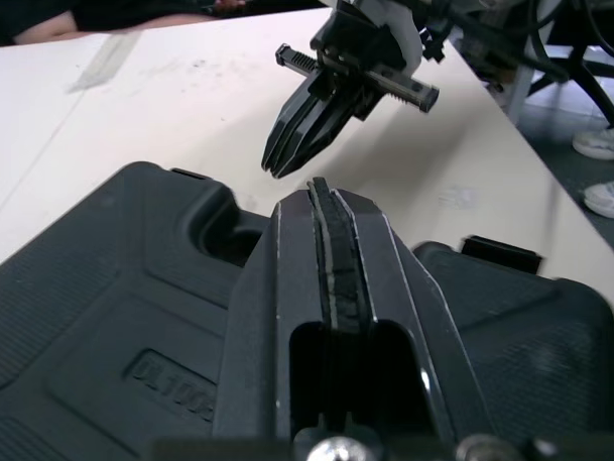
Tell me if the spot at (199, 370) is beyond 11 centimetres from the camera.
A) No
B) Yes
B
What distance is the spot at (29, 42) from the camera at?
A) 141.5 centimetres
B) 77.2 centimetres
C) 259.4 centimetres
B
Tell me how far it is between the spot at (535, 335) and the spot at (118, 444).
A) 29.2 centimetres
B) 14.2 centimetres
B
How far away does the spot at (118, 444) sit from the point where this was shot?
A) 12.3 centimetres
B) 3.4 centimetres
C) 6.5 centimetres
A
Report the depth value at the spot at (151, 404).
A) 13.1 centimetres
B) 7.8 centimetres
A
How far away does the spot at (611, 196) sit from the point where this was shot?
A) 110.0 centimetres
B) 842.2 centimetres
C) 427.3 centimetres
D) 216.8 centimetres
A
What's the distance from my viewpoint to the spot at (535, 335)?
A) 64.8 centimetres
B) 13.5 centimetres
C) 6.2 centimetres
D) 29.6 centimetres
B
